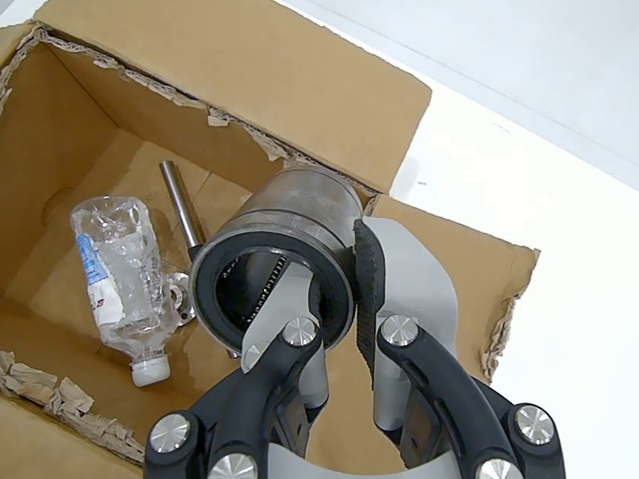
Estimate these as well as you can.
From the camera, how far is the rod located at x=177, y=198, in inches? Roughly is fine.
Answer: about 15 inches
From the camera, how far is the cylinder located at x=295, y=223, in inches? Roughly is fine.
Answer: about 5 inches
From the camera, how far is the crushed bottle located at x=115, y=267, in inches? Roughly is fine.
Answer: about 13 inches
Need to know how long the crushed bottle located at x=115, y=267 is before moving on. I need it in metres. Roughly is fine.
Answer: about 0.18 metres
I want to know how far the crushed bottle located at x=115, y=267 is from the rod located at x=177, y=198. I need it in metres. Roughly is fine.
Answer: about 0.09 metres
